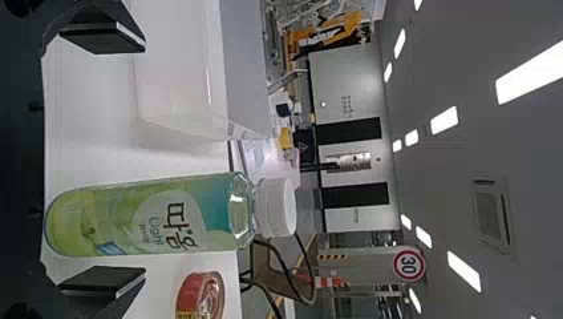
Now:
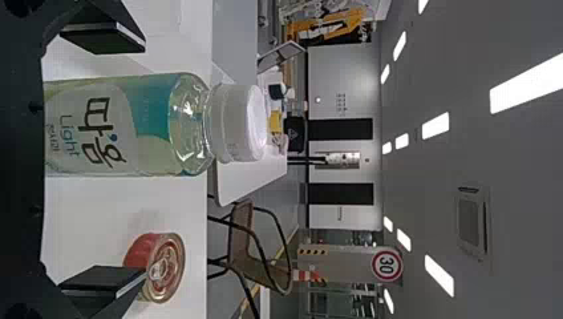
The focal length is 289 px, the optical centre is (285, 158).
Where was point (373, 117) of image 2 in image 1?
[380, 116]
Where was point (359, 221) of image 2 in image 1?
[376, 221]
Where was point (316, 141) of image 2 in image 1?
[326, 145]
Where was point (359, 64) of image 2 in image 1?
[361, 65]
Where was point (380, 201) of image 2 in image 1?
[395, 200]
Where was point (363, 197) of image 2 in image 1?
[377, 197]
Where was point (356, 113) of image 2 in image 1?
[362, 114]
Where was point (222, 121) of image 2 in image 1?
[266, 211]
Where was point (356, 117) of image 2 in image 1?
[363, 118]
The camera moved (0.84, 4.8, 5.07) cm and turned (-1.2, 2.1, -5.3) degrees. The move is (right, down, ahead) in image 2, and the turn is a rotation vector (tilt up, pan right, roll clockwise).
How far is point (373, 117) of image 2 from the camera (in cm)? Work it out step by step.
Same point in image 1: (380, 116)
Lens distortion: small
Corrected for the turn = (380, 116) rotated by (1.2, -2.1, 5.3) degrees = (372, 119)
Disparity in y = 119 − 117 = 2 px, too small to triangulate
Estimated depth ≈ 715.2 cm
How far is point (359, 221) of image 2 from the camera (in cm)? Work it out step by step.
Same point in image 1: (376, 221)
Lens distortion: small
Corrected for the turn = (376, 221) rotated by (1.2, -2.1, 5.3) degrees = (358, 222)
Disparity in x = 358 − 359 = -1 px, too small to triangulate
Estimated depth ≈ 724.9 cm
